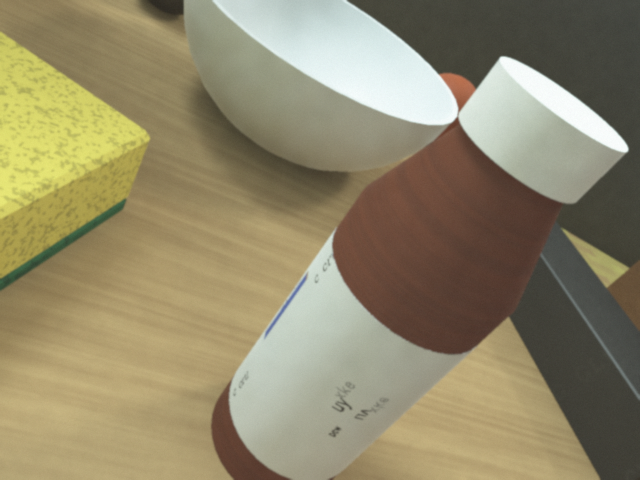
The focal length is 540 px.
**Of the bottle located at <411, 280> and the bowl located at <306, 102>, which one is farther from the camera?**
the bowl

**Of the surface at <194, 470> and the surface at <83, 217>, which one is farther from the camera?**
the surface at <83, 217>

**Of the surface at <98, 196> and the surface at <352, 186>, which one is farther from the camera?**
the surface at <352, 186>

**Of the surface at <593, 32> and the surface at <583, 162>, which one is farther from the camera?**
the surface at <593, 32>

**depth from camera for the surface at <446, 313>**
11.1 centimetres

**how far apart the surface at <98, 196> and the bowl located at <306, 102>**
10.1 centimetres

